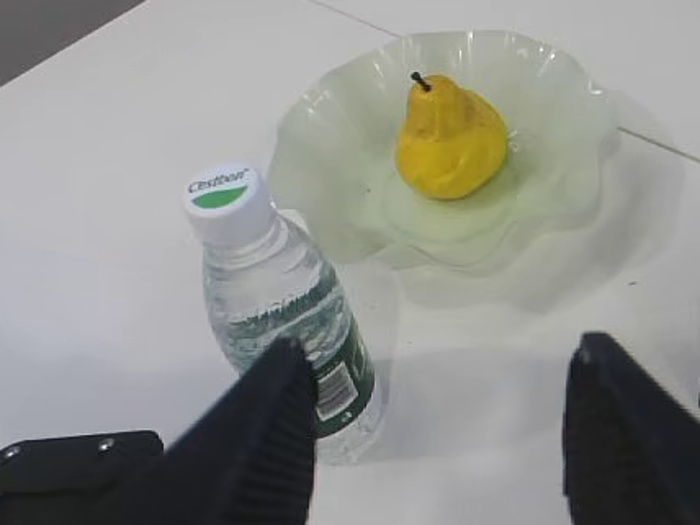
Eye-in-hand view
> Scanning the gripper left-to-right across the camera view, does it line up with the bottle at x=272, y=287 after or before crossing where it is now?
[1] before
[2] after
1
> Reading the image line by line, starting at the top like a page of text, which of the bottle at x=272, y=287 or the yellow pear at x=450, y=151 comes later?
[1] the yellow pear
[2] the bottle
2
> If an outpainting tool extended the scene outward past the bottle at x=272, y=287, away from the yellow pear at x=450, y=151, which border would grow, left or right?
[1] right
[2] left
2
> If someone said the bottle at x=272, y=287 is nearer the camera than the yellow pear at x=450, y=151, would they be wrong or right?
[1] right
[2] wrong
1
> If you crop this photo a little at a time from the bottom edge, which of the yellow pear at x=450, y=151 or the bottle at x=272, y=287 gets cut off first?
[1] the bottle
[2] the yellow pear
1
